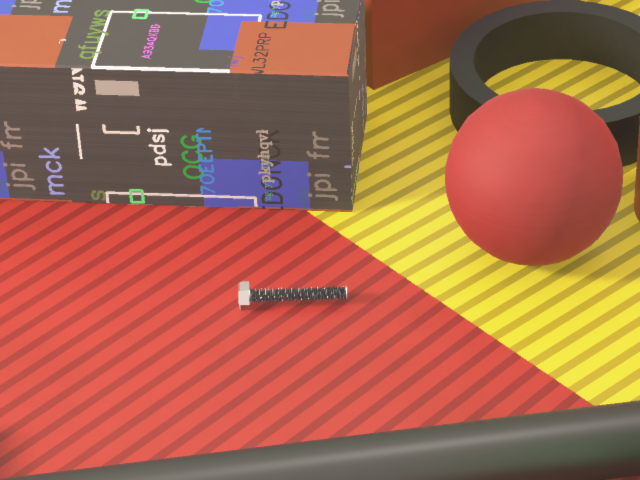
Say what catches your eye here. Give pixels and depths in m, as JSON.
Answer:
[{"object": "ball", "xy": [534, 177], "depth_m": 0.771}]

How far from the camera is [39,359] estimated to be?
0.782 metres

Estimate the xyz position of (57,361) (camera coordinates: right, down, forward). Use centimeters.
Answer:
(-9.6, 4.4, 78.0)

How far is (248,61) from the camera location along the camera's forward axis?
0.815 m

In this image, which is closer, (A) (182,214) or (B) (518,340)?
(B) (518,340)

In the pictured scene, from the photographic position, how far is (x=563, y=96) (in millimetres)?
792

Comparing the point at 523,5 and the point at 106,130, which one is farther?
the point at 523,5

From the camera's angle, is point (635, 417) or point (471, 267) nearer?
point (635, 417)

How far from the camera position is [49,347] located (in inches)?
30.97

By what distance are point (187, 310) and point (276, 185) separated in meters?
0.070

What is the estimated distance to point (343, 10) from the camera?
2.764ft

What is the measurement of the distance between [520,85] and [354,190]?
10.7 centimetres

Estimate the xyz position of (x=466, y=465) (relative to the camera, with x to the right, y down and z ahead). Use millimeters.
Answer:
(48, 74, 701)

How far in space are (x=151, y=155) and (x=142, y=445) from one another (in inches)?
5.56

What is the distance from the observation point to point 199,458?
700 millimetres

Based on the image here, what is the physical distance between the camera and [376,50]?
90.3 cm

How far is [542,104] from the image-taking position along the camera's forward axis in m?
0.783
